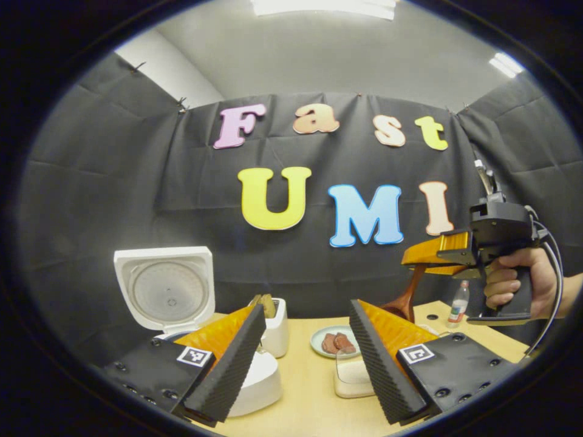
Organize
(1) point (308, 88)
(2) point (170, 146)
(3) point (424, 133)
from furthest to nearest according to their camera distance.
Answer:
(1) point (308, 88) → (2) point (170, 146) → (3) point (424, 133)

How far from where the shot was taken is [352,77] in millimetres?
1670

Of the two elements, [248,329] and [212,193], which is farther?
[212,193]

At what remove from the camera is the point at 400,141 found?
839mm

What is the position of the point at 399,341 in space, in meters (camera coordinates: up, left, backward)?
(-0.076, -0.057, -0.072)

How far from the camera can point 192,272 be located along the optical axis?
43.3 cm

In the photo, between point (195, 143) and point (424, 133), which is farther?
point (195, 143)

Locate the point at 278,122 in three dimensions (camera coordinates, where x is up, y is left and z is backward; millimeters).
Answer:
(612, 81, -964)

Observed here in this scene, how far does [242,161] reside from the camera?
0.96 meters

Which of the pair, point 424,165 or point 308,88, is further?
point 308,88

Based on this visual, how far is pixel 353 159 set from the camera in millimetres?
891

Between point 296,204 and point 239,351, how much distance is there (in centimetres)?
84.0

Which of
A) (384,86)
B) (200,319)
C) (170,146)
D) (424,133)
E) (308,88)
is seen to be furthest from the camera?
(308,88)

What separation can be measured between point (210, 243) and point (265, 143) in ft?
2.13

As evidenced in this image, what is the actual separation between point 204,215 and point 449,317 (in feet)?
4.06

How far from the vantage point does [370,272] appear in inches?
32.67

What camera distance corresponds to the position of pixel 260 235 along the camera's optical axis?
2.960 ft

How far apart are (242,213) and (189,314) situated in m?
0.59

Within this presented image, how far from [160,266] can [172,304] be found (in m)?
0.13

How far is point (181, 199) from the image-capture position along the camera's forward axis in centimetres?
94.4

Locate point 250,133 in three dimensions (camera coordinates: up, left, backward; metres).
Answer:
(0.538, 0.236, -0.977)

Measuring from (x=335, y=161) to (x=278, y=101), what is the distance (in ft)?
1.90

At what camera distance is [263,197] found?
0.92 metres
